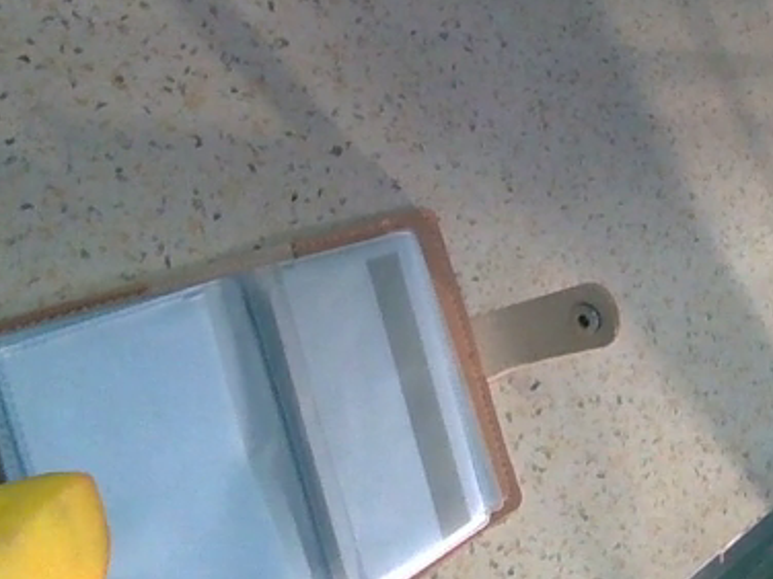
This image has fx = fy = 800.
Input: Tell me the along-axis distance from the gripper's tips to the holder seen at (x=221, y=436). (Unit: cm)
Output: 8.4 centimeters
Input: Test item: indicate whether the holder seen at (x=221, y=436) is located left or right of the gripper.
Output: left
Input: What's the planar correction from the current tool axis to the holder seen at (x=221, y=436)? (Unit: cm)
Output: 5.6 centimeters left; 6.3 centimeters down
